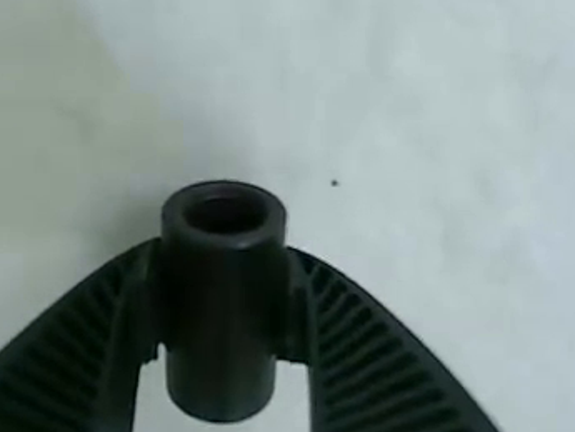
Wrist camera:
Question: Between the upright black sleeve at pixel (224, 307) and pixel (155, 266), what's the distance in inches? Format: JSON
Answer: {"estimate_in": 0.6}

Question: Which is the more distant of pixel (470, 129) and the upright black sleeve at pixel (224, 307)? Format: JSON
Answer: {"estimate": "pixel (470, 129)"}

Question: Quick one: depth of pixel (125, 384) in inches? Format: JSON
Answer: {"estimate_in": 4.3}

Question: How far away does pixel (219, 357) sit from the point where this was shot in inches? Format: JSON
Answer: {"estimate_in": 4.9}

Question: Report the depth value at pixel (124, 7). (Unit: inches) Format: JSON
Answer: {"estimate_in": 5.0}

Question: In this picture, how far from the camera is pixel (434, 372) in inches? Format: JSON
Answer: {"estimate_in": 4.0}

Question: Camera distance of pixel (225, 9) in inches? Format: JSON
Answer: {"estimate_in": 5.1}

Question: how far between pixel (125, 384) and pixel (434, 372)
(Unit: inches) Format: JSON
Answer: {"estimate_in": 1.7}

